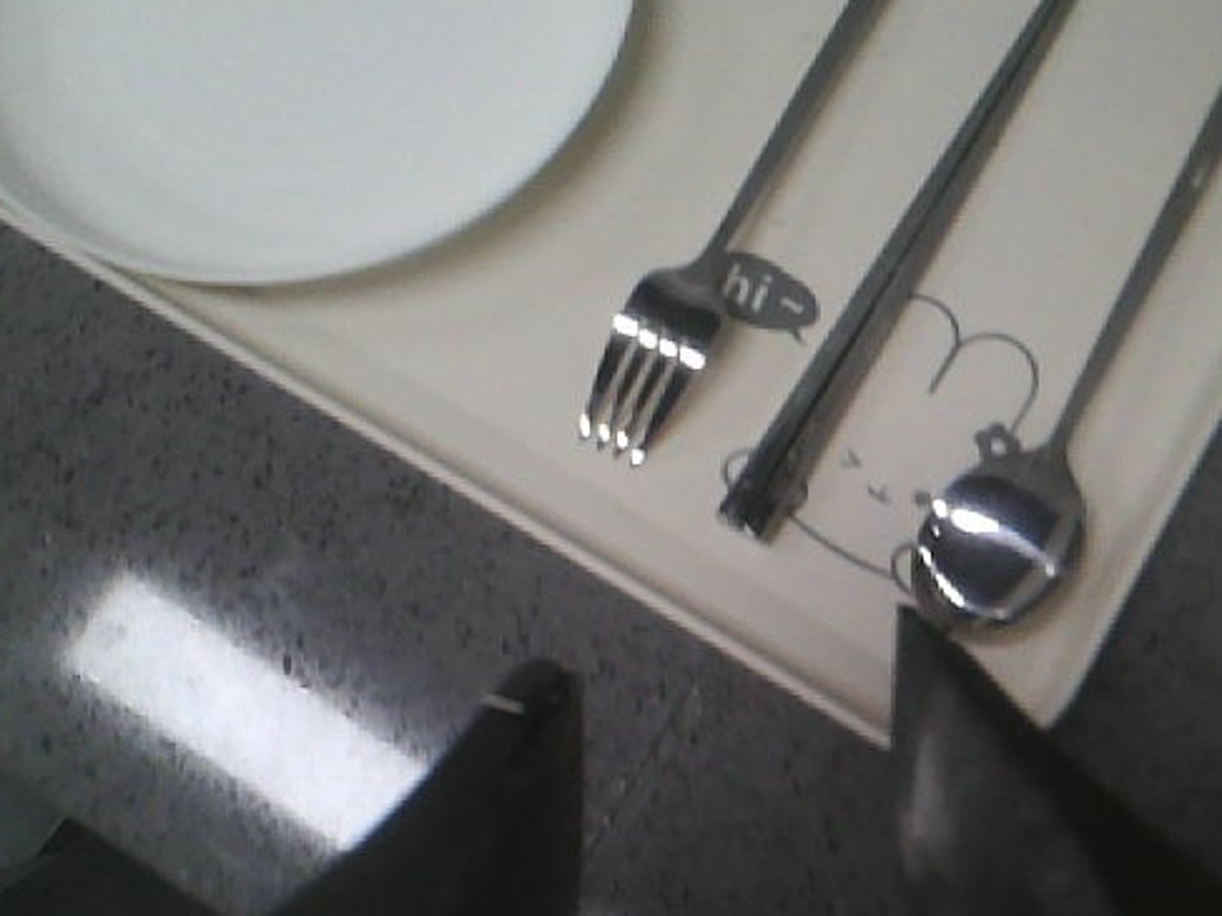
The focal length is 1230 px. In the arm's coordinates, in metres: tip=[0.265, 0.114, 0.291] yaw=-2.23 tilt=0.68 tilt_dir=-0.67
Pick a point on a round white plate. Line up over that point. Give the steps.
Round white plate: at (234, 56)
Spot straight below the gripper: (742, 792)
Offset right in the image ~ -0.132 m
Offset up in the image ~ 0.191 m
Image right, in the arm's axes = (cos(yaw), sin(yaw)) = (cos(-2.23), sin(-2.23)) = (-0.612, -0.790)
Image up, in the arm's axes = (-sin(yaw), cos(yaw)) = (0.790, -0.612)
Move = offset right * image right + offset up * image up = -0.132 * (-0.612, -0.790) + 0.191 * (0.790, -0.612) = (0.232, -0.013) m
New position = tip + move = (0.265, 0.114) + (0.232, -0.013) = (0.497, 0.101) m
Distance to move = sqrt(0.232**2 + (-0.013)**2) = 0.232 m
Already lined up (within 0.02 m)? 0.232 >= 0.02, so no
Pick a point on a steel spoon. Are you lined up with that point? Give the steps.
Steel spoon: at (1004, 533)
Spot straight below the gripper: (742, 792)
Offset right in the image ~ 0.064 m
Offset up in the image ~ 0.057 m
Image right, in the arm's axes = (cos(yaw), sin(yaw)) = (cos(-2.23), sin(-2.23)) = (-0.612, -0.790)
Image up, in the arm's axes = (-sin(yaw), cos(yaw)) = (0.790, -0.612)
Move = offset right * image right + offset up * image up = 0.064 * (-0.612, -0.790) + 0.057 * (0.790, -0.612) = (0.006, -0.085) m
New position = tip + move = (0.265, 0.114) + (0.006, -0.085) = (0.271, 0.029) m
Distance to move = sqrt(0.006**2 + (-0.085)**2) = 0.085 m
Lined up (within 0.02 m)? 0.085 >= 0.02, so no
